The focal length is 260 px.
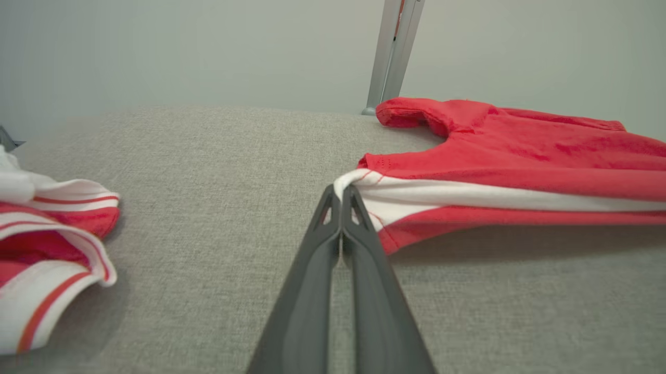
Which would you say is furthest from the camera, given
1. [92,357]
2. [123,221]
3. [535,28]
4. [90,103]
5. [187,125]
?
[90,103]

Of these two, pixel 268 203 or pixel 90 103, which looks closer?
pixel 268 203

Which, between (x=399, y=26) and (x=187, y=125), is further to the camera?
(x=399, y=26)

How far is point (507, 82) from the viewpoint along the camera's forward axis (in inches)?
22.62

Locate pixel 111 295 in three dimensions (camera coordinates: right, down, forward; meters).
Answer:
(-0.111, 0.059, 0.122)

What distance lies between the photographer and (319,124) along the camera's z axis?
0.881 feet

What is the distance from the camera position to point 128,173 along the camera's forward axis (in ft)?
0.62

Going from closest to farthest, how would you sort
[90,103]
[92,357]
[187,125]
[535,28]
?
[92,357] → [187,125] → [535,28] → [90,103]

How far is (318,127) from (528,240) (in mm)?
199

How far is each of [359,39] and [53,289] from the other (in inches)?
22.12

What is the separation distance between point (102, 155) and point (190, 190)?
10.3 cm

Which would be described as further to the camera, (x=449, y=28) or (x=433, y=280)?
(x=449, y=28)

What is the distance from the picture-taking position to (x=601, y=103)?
1.988ft

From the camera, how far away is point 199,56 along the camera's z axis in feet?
1.75

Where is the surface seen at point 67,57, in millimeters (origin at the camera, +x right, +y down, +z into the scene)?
(-581, -265, 521)

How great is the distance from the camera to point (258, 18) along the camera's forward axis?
491 millimetres

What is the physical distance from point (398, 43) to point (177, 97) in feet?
1.69

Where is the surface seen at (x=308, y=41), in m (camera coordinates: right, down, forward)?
(-0.049, -0.282, 0.518)

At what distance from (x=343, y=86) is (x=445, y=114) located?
14.57 inches

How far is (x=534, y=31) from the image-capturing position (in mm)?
507

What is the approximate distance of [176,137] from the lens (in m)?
0.23

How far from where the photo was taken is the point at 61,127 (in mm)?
254

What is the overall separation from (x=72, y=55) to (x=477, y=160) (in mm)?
795
